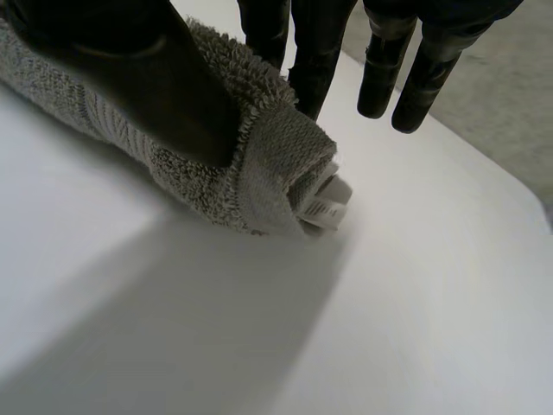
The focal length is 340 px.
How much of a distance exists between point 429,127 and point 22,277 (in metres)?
0.57

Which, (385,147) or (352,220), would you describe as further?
(385,147)

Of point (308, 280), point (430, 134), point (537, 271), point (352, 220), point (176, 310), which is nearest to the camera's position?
point (176, 310)

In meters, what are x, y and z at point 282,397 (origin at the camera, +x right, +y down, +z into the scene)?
(0.006, 0.121, 0.213)

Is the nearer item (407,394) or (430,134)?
(407,394)

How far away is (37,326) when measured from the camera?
0.591 ft

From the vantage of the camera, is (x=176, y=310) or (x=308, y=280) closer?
(x=176, y=310)

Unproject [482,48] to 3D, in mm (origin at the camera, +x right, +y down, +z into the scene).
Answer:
(339, -253, 547)

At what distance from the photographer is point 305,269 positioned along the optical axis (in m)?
0.27

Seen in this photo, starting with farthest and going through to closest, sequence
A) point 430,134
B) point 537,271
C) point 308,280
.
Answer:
1. point 430,134
2. point 537,271
3. point 308,280

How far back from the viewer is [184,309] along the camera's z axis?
0.22m

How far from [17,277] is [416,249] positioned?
33.1 cm

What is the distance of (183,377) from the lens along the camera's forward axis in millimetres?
196

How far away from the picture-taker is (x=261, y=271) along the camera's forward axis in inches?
10.04

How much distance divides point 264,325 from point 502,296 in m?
0.28

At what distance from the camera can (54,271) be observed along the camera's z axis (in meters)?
0.20

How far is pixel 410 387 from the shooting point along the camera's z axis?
0.25 meters

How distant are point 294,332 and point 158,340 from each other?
0.301ft

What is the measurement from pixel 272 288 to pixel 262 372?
5.8 centimetres

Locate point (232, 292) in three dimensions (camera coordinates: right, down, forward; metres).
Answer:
(-0.029, 0.061, 0.238)

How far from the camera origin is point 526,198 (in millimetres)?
548

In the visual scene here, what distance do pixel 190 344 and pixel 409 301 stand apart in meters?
0.20

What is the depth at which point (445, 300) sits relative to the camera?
0.32m
